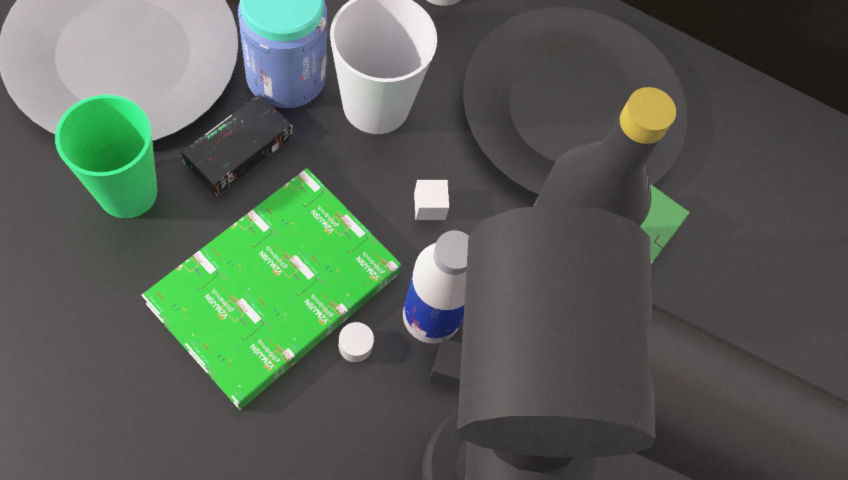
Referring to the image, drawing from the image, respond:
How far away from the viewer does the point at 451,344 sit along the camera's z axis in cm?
78.3

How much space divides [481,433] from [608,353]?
0.225 feet

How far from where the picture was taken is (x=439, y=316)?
74.5 centimetres

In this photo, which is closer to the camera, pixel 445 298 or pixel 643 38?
pixel 445 298

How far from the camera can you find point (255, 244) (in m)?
0.807

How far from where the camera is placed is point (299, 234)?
815 millimetres

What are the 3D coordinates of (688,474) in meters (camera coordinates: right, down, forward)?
(0.122, 0.108, 0.432)

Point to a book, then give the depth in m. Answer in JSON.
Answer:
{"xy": [272, 287], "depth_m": 0.794}

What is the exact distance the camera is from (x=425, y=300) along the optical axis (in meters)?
0.727

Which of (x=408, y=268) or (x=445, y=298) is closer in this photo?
(x=445, y=298)

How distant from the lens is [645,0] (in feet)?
4.281

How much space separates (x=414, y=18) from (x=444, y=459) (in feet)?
1.236

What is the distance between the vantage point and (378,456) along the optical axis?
771 mm

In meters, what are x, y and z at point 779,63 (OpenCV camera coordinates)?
(0.483, -0.240, 1.277)

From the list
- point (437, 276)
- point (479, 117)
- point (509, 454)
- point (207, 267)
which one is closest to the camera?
point (509, 454)

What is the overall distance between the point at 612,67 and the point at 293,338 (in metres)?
0.422

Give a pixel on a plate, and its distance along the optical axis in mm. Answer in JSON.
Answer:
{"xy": [118, 56], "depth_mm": 886}

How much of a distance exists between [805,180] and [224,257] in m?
0.559

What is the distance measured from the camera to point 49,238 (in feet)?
2.671
